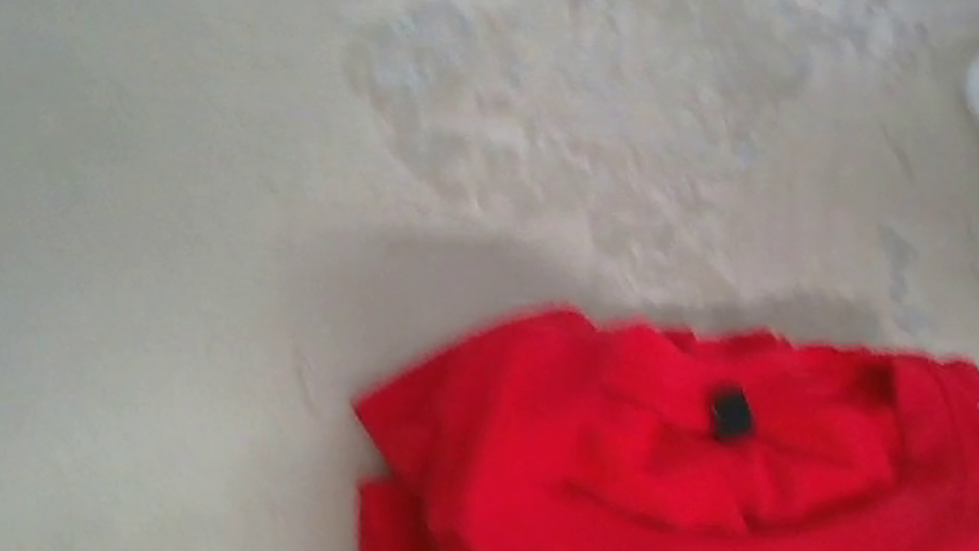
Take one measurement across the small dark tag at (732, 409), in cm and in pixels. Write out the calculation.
Physical size ≈ 1.9 cm
Edges: (732, 385), (732, 440)
Apparent size = 440 - 385 = 55 px
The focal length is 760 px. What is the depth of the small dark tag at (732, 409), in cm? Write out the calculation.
Distance = focal length * physical size / apparent size = 760 * 1.9 / 55 = 26.3 cm
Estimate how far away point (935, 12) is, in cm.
48.1
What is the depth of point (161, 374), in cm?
18.5
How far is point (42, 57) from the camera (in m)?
0.186
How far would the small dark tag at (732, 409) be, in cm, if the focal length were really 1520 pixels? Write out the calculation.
Distance = focal length * physical size / apparent size = 1520 * 1.9 / 55 = 52.5 cm
